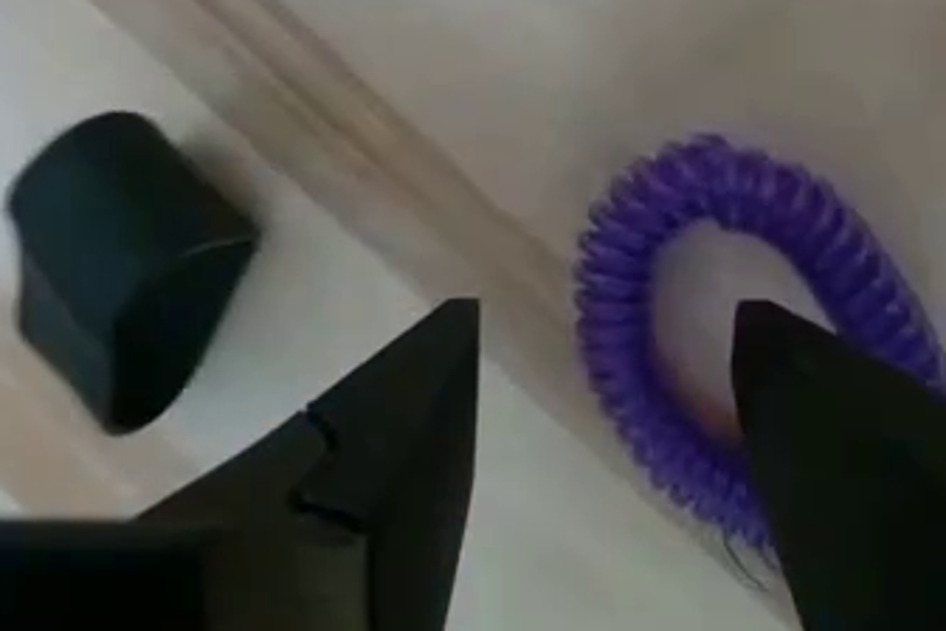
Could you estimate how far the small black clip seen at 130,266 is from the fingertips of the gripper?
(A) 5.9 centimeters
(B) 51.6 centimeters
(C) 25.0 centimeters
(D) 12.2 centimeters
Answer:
A
